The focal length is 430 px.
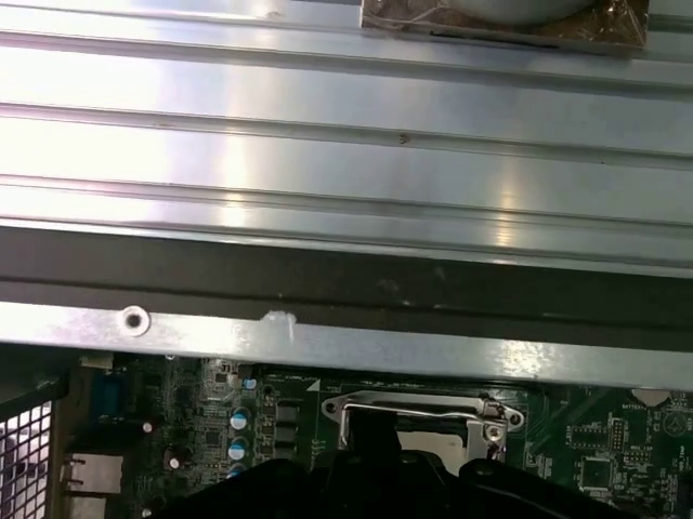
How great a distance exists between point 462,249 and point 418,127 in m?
0.074

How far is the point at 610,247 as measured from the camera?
0.813 ft

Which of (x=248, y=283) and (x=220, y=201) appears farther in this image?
(x=220, y=201)

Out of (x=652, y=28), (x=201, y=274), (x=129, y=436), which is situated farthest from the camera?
(x=652, y=28)

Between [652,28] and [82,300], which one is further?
[652,28]

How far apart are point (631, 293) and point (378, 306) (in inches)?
1.62

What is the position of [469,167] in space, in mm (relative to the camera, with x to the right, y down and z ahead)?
(72, -56, 246)

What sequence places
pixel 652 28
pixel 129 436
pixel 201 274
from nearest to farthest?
pixel 201 274 < pixel 129 436 < pixel 652 28

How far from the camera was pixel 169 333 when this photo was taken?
2.68 inches

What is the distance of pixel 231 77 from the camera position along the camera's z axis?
0.787 feet

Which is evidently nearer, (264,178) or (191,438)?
(191,438)

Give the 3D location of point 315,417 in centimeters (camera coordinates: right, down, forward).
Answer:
(-1.4, 7.7, 21.6)

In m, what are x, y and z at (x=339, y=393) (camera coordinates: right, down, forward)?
(-0.002, 0.065, 0.216)

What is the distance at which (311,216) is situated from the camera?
246 millimetres

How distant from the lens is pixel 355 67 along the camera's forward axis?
0.242 meters

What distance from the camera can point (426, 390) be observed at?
0.217 metres

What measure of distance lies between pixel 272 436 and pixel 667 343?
0.611 ft

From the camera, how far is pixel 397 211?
248 mm

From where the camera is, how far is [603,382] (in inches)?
2.72

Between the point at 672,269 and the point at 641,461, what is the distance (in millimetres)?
108

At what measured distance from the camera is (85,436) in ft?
0.646

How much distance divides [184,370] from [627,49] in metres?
0.294

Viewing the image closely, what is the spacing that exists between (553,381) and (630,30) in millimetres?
252
